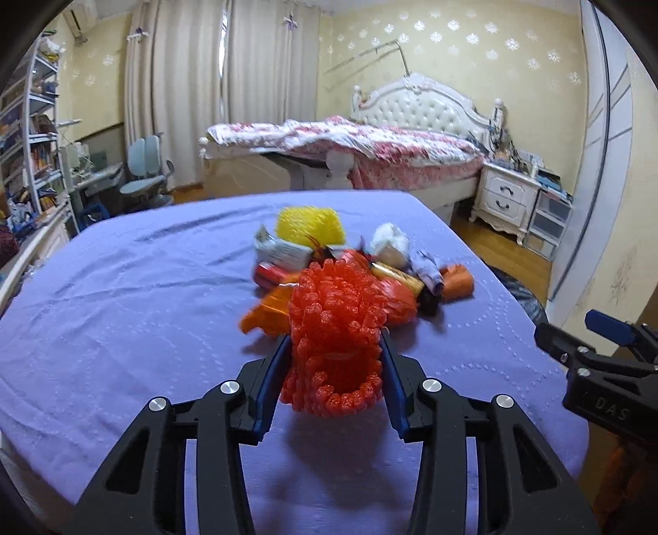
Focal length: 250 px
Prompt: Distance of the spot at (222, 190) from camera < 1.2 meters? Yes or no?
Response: no

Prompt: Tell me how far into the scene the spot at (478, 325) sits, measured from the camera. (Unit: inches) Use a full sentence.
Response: Looking through the camera, the spot at (478, 325) is about 7.6 inches away.

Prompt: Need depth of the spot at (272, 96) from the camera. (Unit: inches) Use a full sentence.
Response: The spot at (272, 96) is at a depth of 99.3 inches.

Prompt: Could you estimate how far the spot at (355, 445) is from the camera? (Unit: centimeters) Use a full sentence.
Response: The spot at (355, 445) has a depth from the camera of 12.0 centimeters.

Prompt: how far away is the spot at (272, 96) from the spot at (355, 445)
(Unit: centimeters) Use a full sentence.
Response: The segment joining the spot at (355, 445) and the spot at (272, 96) has a length of 343.7 centimeters.

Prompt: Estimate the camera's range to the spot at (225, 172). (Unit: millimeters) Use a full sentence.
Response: From the viewpoint of this photo, the spot at (225, 172) is 1614 millimeters away.

